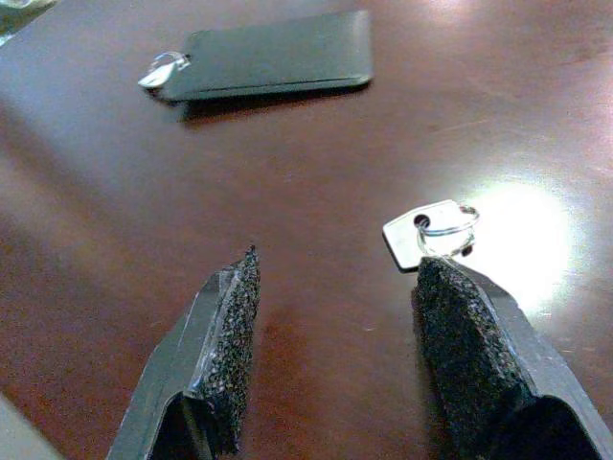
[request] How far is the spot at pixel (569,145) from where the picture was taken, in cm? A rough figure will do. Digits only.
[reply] 14
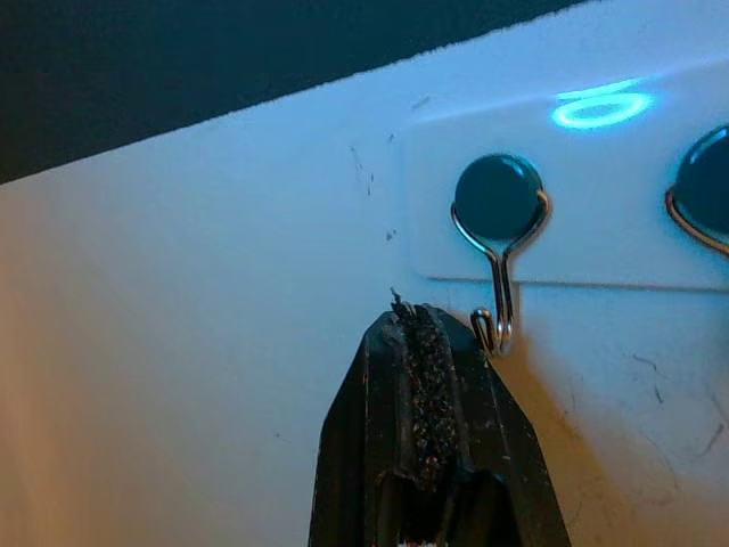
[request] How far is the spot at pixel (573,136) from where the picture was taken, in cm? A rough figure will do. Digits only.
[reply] 9
